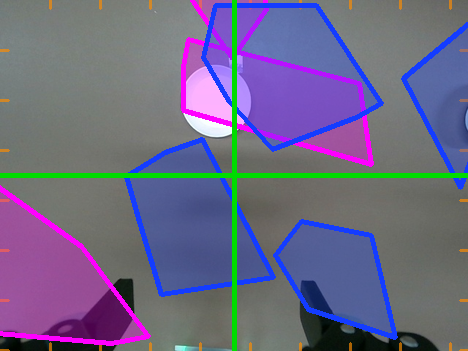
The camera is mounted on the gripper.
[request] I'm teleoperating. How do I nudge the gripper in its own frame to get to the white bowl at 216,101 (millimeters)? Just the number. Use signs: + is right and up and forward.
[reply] [-26, +172, +371]
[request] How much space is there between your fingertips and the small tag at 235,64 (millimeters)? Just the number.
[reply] 431
